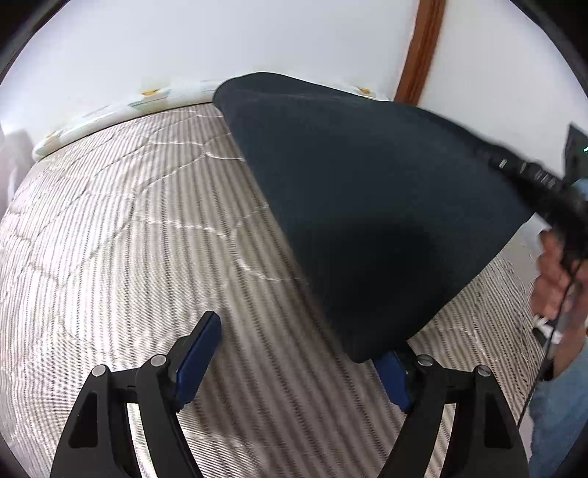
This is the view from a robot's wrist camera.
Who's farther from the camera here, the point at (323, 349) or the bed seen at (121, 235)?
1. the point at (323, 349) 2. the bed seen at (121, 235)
2

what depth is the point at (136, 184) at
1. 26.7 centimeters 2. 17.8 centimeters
2

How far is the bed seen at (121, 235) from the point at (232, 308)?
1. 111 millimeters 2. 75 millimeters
1

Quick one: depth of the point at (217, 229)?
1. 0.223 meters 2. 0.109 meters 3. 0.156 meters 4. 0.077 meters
3

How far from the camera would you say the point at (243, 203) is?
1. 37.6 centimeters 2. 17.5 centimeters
2

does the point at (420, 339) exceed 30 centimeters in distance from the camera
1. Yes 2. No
2

